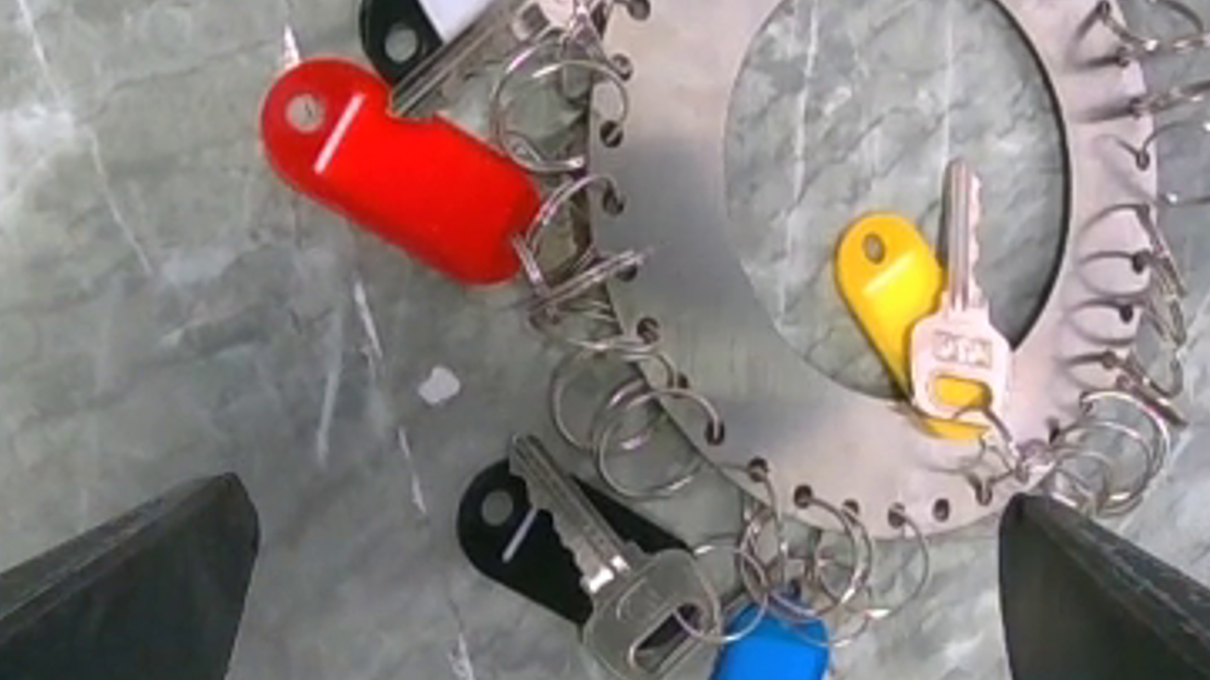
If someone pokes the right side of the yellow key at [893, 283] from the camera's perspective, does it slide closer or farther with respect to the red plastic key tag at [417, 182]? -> closer
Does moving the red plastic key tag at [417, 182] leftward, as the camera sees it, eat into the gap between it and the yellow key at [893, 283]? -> no
